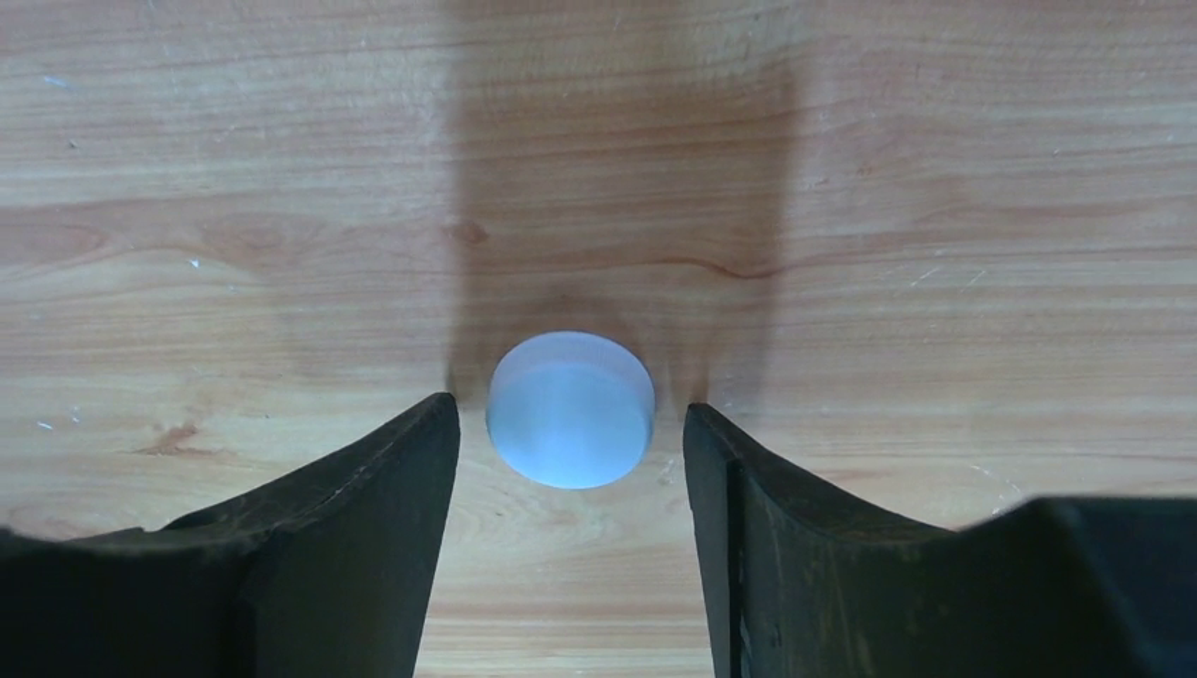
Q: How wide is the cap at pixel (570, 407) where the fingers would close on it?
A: Looks like 0.038 m.
